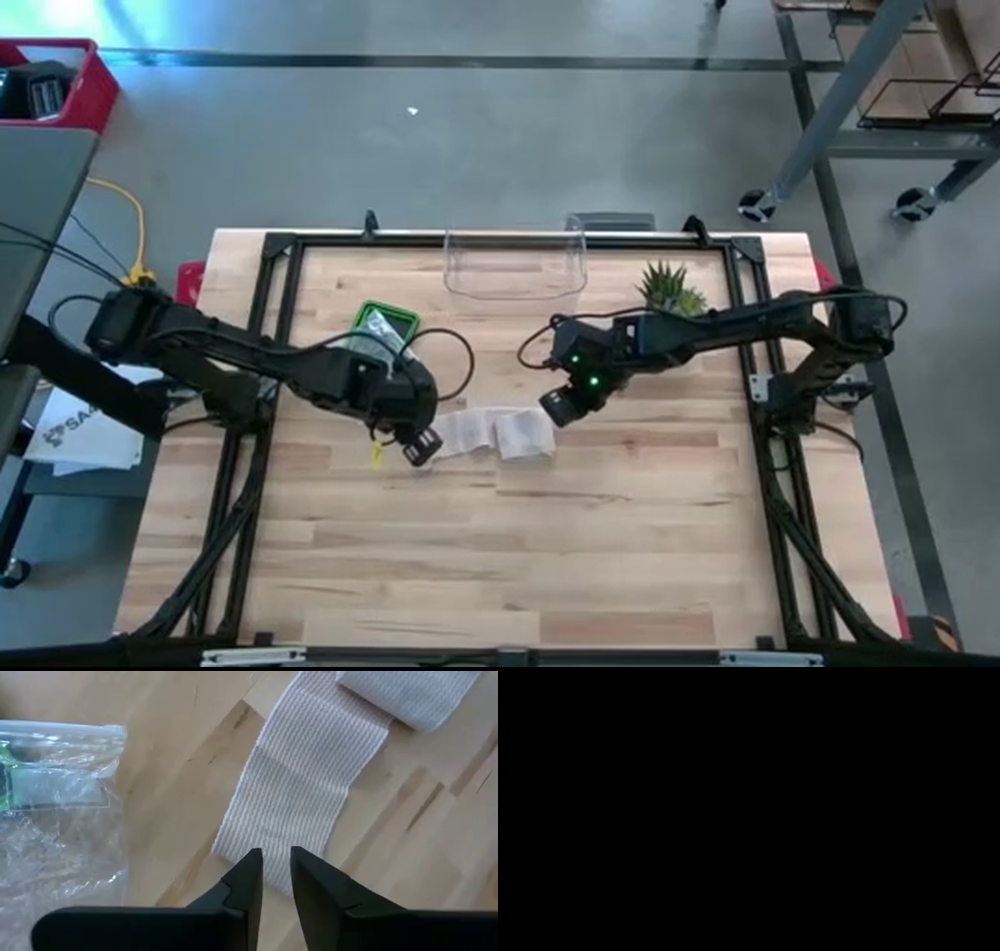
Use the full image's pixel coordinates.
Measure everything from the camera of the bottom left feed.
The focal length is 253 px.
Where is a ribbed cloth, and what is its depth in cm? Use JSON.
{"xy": [300, 795], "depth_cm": 18.0}
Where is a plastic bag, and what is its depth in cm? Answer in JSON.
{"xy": [54, 788], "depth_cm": 14.6}
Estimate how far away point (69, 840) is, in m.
0.159
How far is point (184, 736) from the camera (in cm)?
16.8
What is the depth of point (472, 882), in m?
0.200
